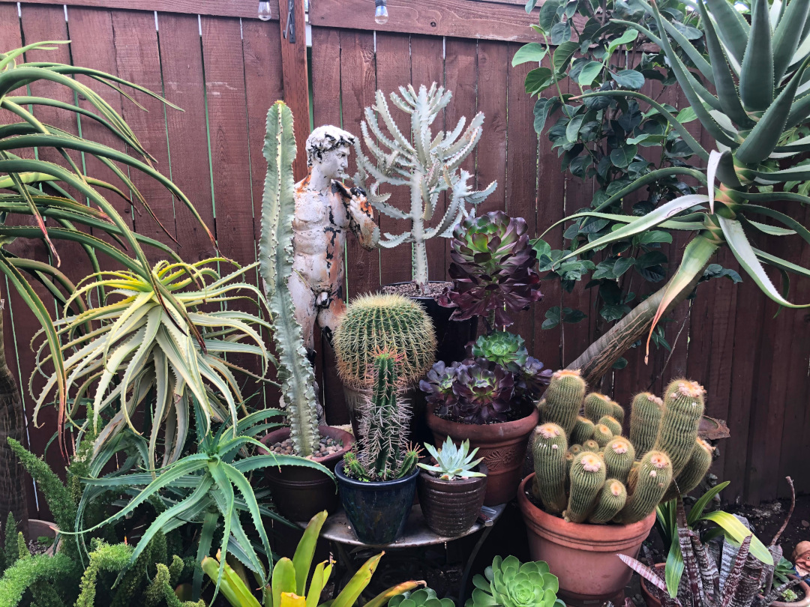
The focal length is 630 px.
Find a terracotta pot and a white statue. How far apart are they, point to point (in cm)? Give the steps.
Terracotta pot: at (492, 449), depth ≈ 138.6 cm
White statue: at (325, 231), depth ≈ 158.0 cm
Difference in the image plane ≈ 63.7 cm
Depth difference = 158.0 − 138.6 = 19.4 cm
Total distance = √(difference in the image plane² + depth difference²) = √(63.7² + 19.4²) = 66.6 cm
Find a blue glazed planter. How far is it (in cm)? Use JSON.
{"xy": [376, 506], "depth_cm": 121.3}
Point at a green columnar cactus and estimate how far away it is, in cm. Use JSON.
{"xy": [279, 279], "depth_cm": 132.6}
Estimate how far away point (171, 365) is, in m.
1.27
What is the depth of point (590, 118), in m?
1.79
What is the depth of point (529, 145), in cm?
204.7
